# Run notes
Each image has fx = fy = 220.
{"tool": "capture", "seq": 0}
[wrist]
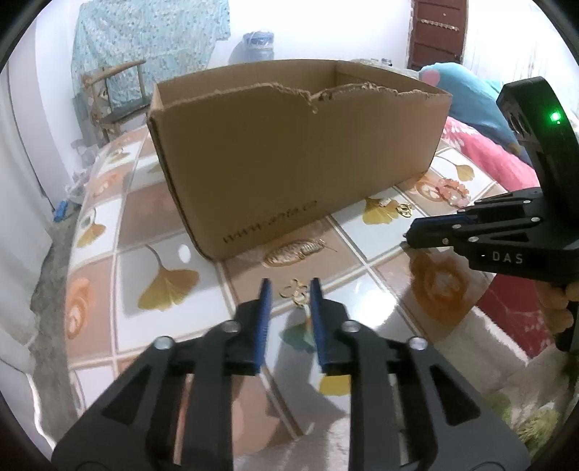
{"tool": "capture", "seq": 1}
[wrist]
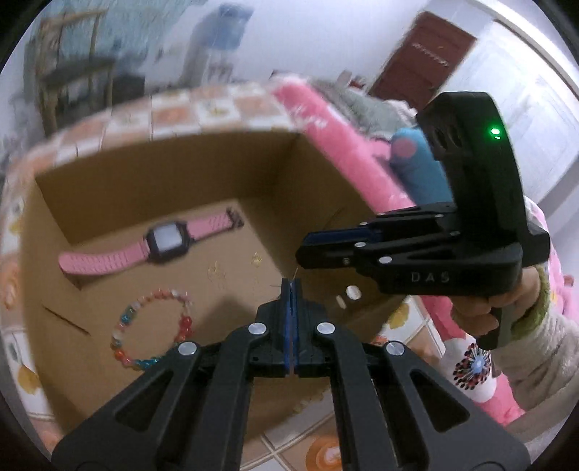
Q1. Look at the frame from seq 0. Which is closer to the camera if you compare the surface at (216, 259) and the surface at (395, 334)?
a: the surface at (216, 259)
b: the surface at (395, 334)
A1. b

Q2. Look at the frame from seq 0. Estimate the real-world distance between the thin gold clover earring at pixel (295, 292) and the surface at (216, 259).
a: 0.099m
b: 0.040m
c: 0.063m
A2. c

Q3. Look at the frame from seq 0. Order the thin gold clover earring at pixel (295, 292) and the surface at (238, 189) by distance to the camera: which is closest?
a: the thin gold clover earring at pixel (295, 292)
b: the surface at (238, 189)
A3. b

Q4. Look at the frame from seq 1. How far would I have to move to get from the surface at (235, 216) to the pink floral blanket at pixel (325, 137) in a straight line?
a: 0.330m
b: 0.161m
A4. a

